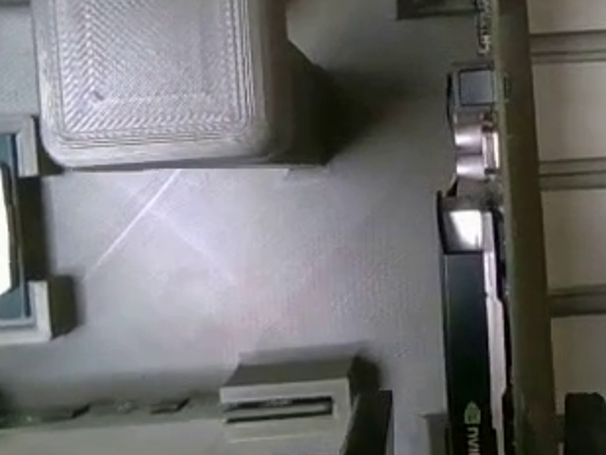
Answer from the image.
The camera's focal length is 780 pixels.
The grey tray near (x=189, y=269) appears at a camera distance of 239 mm.
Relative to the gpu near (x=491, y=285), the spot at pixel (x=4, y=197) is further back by 77 mm.
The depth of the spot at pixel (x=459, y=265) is 156 mm.
